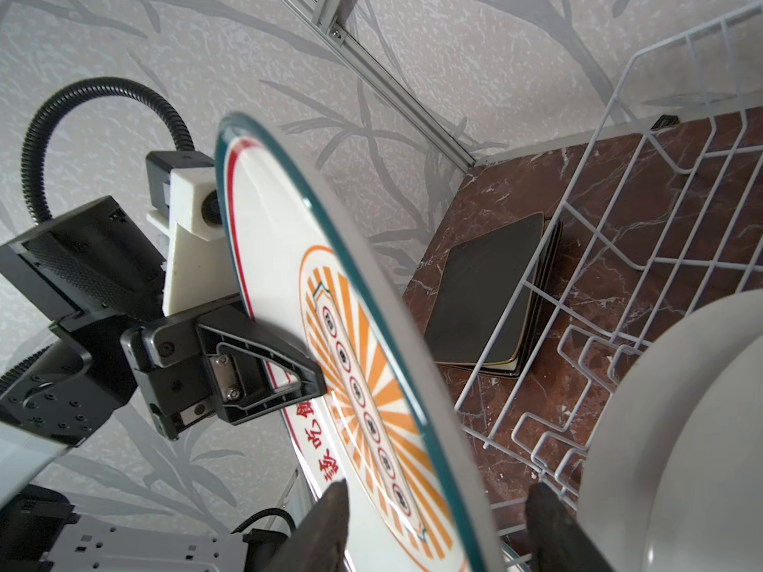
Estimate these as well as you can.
(1) Suppose the planner flips the frame vertically. Which side, right or left, holds the dish rack at pixel 623,342? Answer in JSON.
Solution: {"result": "right"}
(2) To centre the top round plate at pixel 670,378, which direction would be productive to pan, right or left? Answer in JSON.
Solution: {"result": "right"}
